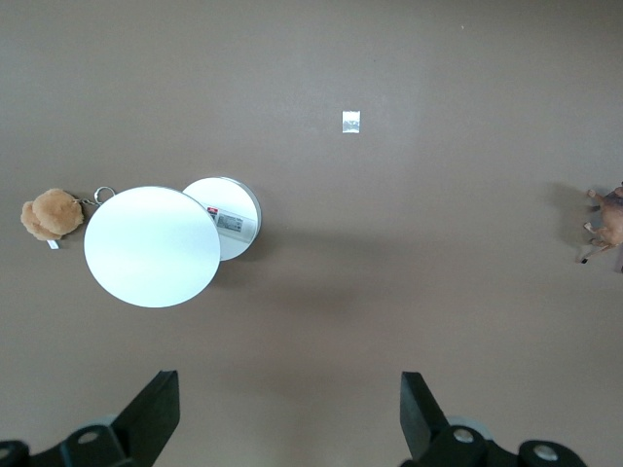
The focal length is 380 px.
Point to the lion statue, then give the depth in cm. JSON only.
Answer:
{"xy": [607, 221], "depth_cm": 52.7}

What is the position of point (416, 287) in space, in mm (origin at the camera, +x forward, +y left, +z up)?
(582, -157, -77)

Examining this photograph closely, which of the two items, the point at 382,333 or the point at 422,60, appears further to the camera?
the point at 382,333

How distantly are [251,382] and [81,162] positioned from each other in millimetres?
421

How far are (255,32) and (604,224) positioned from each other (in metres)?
0.56

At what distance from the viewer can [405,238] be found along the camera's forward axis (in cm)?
56.7

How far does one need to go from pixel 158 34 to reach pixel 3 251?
395mm

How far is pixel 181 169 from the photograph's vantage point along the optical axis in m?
0.54

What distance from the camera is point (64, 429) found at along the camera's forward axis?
62.3 centimetres

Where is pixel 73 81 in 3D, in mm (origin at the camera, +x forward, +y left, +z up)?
(516, 333, 216)

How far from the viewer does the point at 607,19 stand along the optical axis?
510mm

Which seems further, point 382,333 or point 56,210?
point 382,333

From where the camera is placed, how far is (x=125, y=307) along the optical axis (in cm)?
58.2

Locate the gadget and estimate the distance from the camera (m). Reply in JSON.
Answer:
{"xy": [152, 246], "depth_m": 0.342}

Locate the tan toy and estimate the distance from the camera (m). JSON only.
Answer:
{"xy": [52, 213], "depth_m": 0.510}

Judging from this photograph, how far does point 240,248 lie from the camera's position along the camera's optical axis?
0.53 meters

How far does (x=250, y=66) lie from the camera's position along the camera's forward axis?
51.5 cm

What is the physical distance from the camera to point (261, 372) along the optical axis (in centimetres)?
60.7

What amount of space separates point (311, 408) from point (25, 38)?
0.68 m

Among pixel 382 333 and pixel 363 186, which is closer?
pixel 363 186
